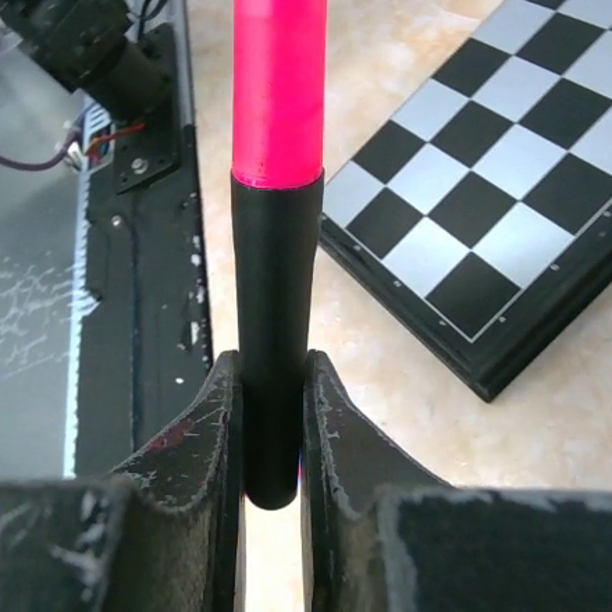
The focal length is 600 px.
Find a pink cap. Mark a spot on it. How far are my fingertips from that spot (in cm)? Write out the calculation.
Where the fingertips would meet: at (279, 365), depth: about 14.9 cm
Pink cap: at (280, 3), depth: about 8.6 cm
Forward = object depth - fingertip depth = 8.6 - 14.9 = -6.3 cm
Right of the fingertips: about 0.2 cm
Down from the fingertips: about -6.1 cm
Straight-line distance = sqrt(forward^2 + right^2 + down^2) = sqrt((-6.3)^2 + 0.2^2 + (-6.1)^2) = 8.8 cm
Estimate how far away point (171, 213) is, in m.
0.495
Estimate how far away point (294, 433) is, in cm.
9.4
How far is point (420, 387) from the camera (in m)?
0.336
